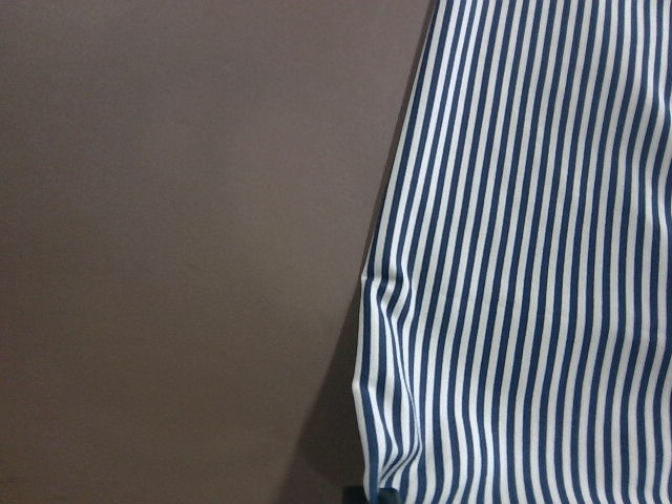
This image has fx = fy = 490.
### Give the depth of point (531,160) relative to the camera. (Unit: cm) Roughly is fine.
Roughly 22 centimetres.

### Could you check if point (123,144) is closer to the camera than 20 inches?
Yes.

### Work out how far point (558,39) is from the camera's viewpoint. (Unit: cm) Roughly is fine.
Roughly 23 centimetres.

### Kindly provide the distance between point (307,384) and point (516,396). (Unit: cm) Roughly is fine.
Roughly 9 centimetres.

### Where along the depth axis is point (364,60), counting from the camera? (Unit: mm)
Roughly 226 millimetres.

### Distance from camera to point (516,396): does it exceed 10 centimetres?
Yes.

